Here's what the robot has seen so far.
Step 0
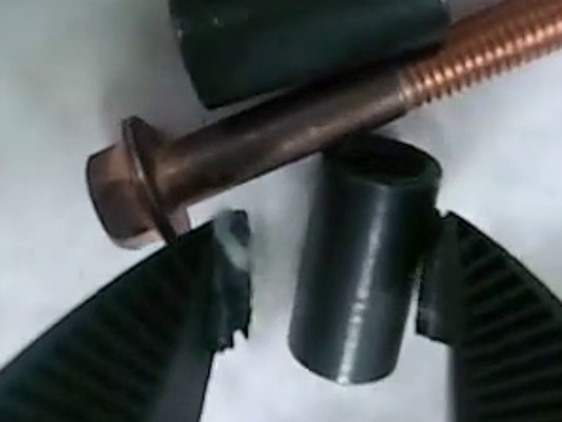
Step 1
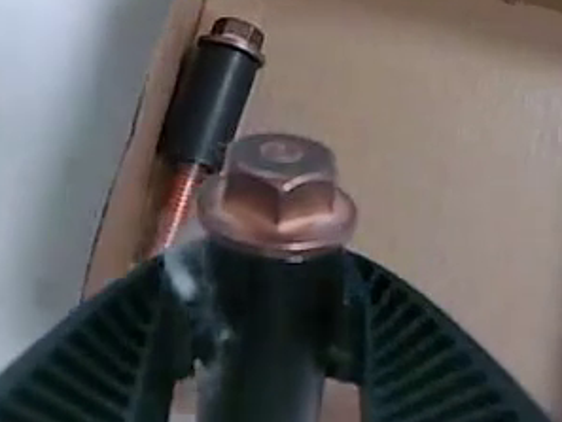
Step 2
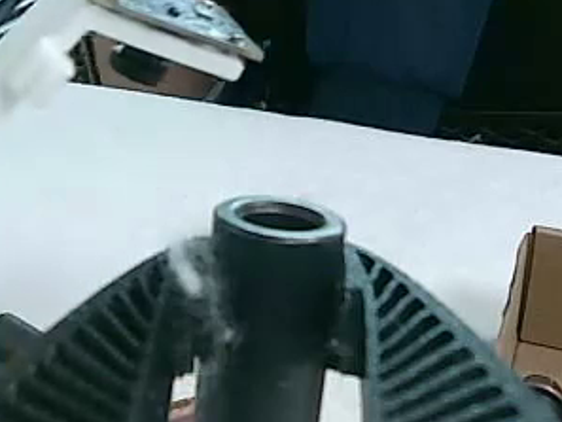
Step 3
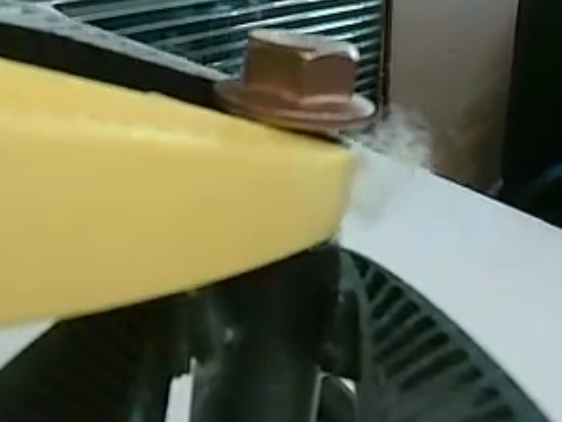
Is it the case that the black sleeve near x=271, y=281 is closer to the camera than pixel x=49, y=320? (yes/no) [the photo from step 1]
Yes.
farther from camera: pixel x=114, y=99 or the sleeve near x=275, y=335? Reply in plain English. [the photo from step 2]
Looking at pixel x=114, y=99 and the sleeve near x=275, y=335, the one further back is pixel x=114, y=99.
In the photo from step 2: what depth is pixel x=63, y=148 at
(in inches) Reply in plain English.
The camera depth at pixel x=63, y=148 is 18.1 in.
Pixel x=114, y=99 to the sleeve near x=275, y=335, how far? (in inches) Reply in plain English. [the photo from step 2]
A string stretched from pixel x=114, y=99 to the sleeve near x=275, y=335 would measure 16.1 in.
